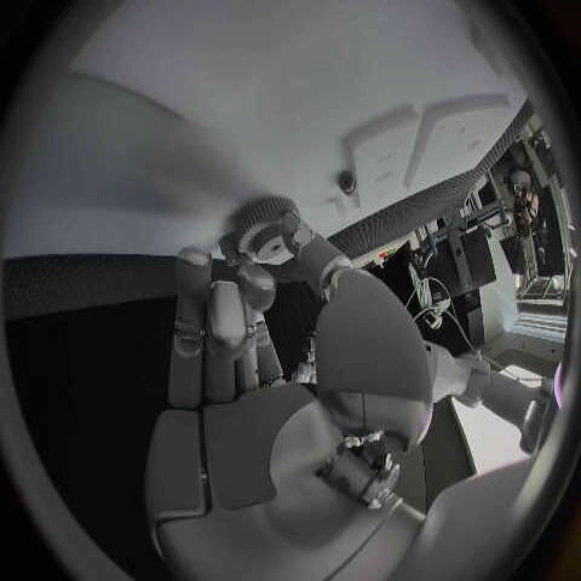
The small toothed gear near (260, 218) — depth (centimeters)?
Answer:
around 11.6 centimeters
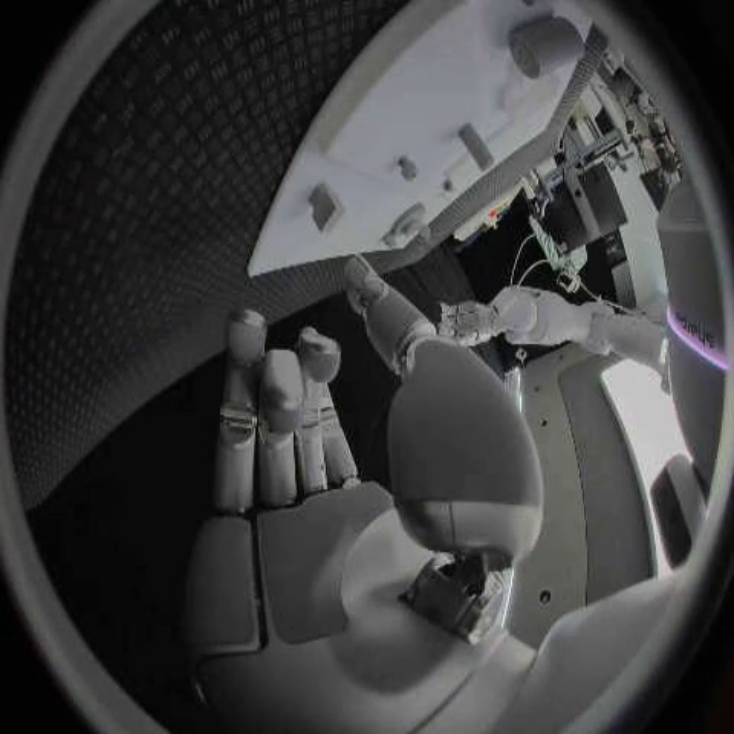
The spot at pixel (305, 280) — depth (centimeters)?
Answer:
around 25.2 centimeters
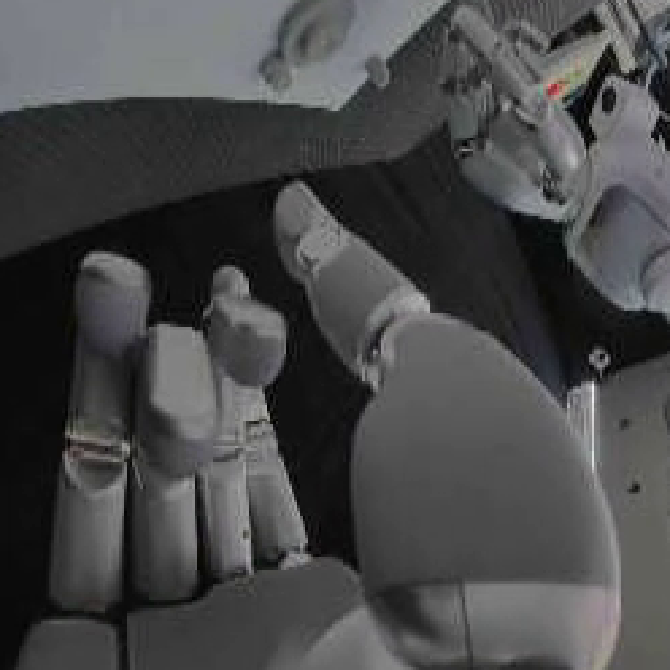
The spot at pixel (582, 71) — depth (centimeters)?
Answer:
around 124.1 centimeters
